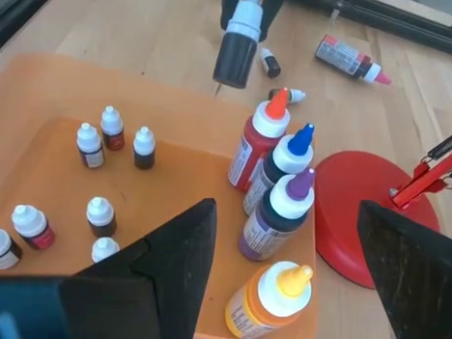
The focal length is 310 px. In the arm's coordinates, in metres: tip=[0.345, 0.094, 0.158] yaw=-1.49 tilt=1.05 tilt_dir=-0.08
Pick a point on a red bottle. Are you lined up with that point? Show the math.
Red bottle: pixel (267, 126)
Where the gripper would land if lowered vertically: (212, 322)
Offset right in the picture ≈ 0.018 m
Offset up in the picture ≈ 0.121 m
Picture right, in the arm's axes = (cos(yaw), sin(yaw)) = (cos(-1.49), sin(-1.49)) = (0.081, -0.997)
Picture up, in the arm's axes = (-sin(yaw), cos(yaw)) = (0.997, 0.081)
Move = offset right × picture right + offset up × picture up = 0.018 × (0.081, -0.997) + 0.121 × (0.997, 0.081) = (0.122, -0.008) m
New position = tip + move = (0.345, 0.094) + (0.122, -0.008) = (0.467, 0.086) m
Length of the move = √(0.122² + (-0.008)²) = 0.122 m
Lined up (within 0.02 m)? 0.122 ≥ 0.02, so no
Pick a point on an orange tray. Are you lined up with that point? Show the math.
Orange tray: pixel (49, 183)
Where the gripper would land if lowered vertically: (212, 322)
Offset right in the picture ≈ -0.147 m
Offset up in the picture ≈ 0.097 m
Picture right, in the arm's axes = (cos(yaw), sin(yaw)) = (cos(-1.49), sin(-1.49)) = (0.081, -0.997)
Picture up, in the arm's axes = (-sin(yaw), cos(yaw)) = (0.997, 0.081)
Move = offset right × picture right + offset up × picture up = -0.147 × (0.081, -0.997) + 0.097 × (0.997, 0.081) = (0.085, 0.154) m
New position = tip + move = (0.345, 0.094) + (0.085, 0.154) = (0.430, 0.248) m
Length of the move = √(0.085² + 0.154²) = 0.176 m
Lined up (within 0.02 m)? 0.176 ≥ 0.02, so no
